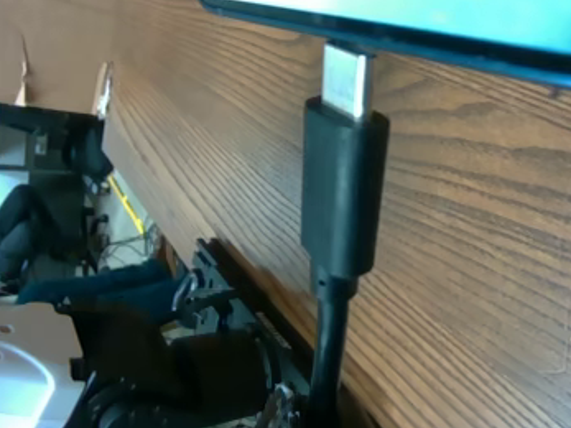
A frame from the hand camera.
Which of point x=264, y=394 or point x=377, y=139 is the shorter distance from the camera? point x=377, y=139
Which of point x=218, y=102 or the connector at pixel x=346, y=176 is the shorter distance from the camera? the connector at pixel x=346, y=176
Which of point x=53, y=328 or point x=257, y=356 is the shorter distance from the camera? point x=53, y=328
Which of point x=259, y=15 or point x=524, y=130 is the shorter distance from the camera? point x=259, y=15
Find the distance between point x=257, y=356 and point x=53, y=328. 13.3 centimeters
